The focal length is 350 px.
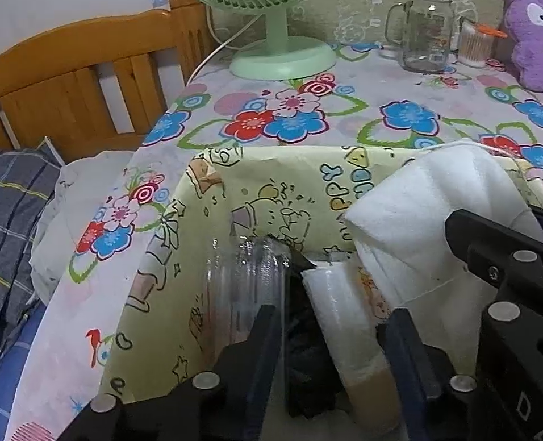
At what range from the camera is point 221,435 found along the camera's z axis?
64 millimetres

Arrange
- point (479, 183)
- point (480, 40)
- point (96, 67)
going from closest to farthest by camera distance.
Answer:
1. point (479, 183)
2. point (480, 40)
3. point (96, 67)

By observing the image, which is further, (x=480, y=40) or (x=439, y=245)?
(x=480, y=40)

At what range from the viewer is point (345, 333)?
14.3cm

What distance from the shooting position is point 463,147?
120 mm

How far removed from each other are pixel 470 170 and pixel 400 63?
46.5 centimetres

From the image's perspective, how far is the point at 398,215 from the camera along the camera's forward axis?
0.128 metres

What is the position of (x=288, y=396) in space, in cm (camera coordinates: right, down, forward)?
(0.6, 8.6, 15.6)

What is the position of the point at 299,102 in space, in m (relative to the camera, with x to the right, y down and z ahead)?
(0.032, -0.150, 0.426)

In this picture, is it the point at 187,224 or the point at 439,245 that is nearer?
the point at 439,245

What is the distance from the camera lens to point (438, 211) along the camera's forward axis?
0.123 metres

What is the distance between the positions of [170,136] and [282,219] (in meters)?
0.256

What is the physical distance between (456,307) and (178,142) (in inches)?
13.67

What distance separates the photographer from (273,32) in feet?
1.600

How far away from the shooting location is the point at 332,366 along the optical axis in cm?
15.7

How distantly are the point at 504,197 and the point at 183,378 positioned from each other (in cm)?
15.3

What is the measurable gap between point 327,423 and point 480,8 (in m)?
0.694

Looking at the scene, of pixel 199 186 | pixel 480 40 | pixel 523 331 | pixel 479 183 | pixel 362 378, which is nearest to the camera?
pixel 523 331

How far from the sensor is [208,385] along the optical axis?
7.6 centimetres

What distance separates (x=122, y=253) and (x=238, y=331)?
0.166 m

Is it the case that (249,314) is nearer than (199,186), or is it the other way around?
(249,314)

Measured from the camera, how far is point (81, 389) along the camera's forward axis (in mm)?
197

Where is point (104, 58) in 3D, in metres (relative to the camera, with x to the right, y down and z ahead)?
(-0.371, -0.341, 0.632)
